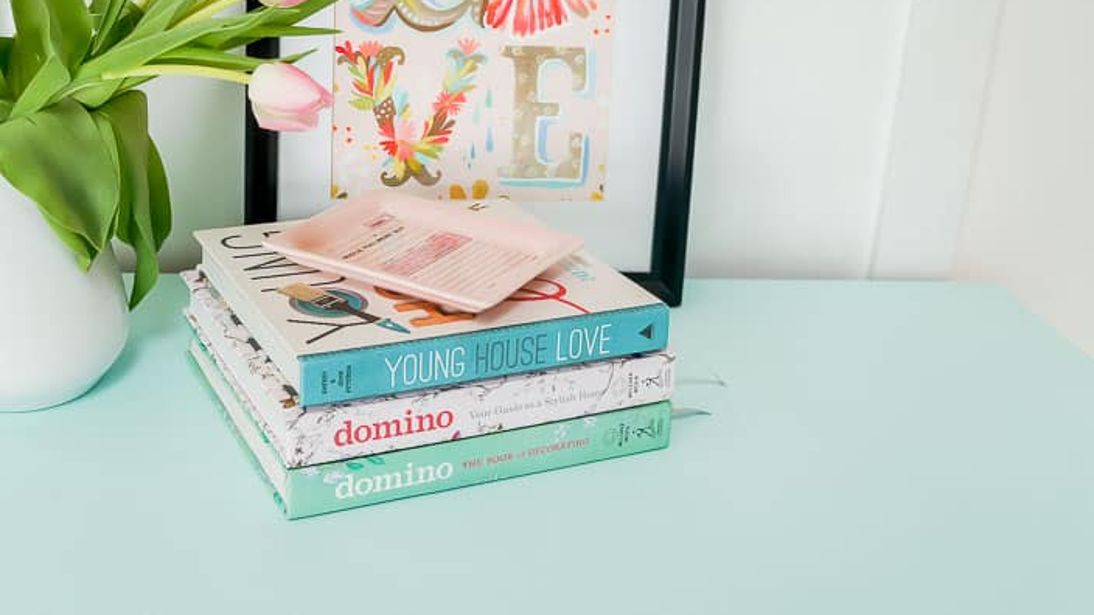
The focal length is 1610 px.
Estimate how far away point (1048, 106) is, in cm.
144.3
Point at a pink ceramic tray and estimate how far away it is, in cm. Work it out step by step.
Location: (428, 247)
Edges: (269, 238), (580, 247)
Size in pixels = sqrt((580 - 269)^2 + (247 - 238)^2) = 311 px
Physical size: about 22.4 cm
Depth = focal length * physical size / size in pixels = 1610 * 22.4 / 311 = 116.0 cm
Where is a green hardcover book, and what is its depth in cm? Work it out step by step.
Location: (435, 457)
Edges: (254, 457), (664, 443)
Size in pixels = sqrt((664 - 254)^2 + (457 - 443)^2) = 410 px
Physical size: about 26.6 cm
Depth = focal length * physical size / size in pixels = 1610 * 26.6 / 410 = 104.5 cm
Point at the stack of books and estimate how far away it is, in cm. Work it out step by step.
Location: (421, 373)
Edges: (193, 359), (668, 387)
Size in pixels = sqrt((668 - 193)^2 + (387 - 359)^2) = 476 px
Physical size: about 30.9 cm
Depth = focal length * physical size / size in pixels = 1610 * 30.9 / 476 = 104.5 cm
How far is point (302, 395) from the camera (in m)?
0.994
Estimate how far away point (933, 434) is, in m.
1.127
